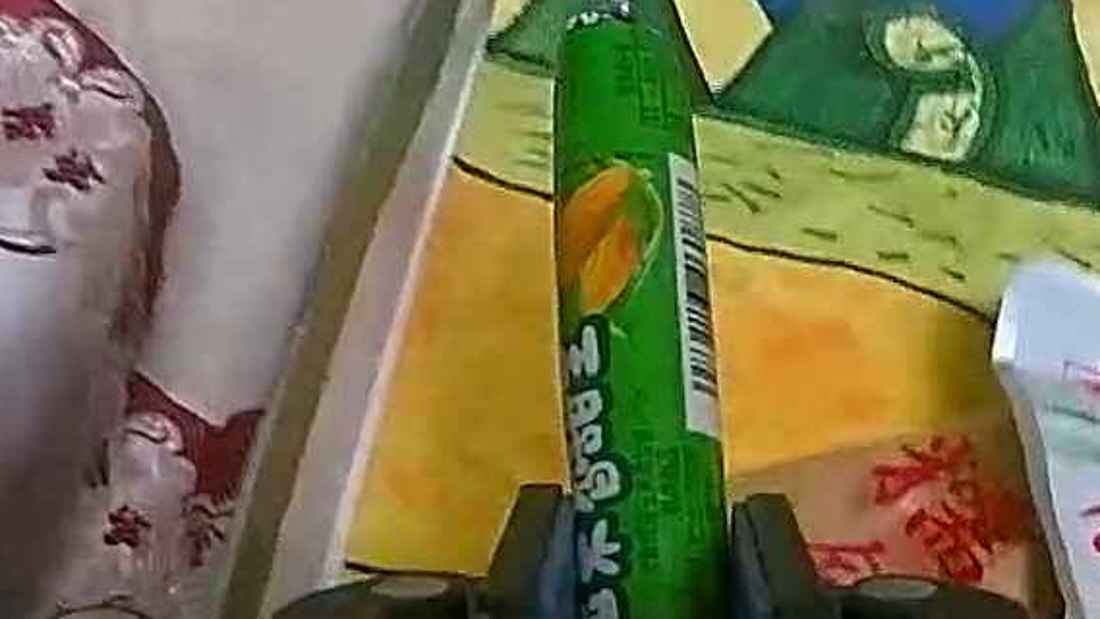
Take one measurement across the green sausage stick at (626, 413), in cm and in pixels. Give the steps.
Physical span ≈ 1.7 cm
Edges: (562, 419), (720, 405)
Span in pixels = √((720 − 562)² + (419 − 405)²) = 159 px
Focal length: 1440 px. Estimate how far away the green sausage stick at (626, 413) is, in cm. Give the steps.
Depth = focal length × physical span ÷ span in pixels = 1440 × 1.7 ÷ 159 = 15.4 cm
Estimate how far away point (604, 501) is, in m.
0.148
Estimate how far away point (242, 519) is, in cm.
17.9
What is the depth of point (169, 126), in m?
0.230
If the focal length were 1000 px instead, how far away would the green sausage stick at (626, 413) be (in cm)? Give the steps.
Depth = focal length × physical span ÷ span in pixels = 1000 × 1.7 ÷ 159 = 10.7 cm
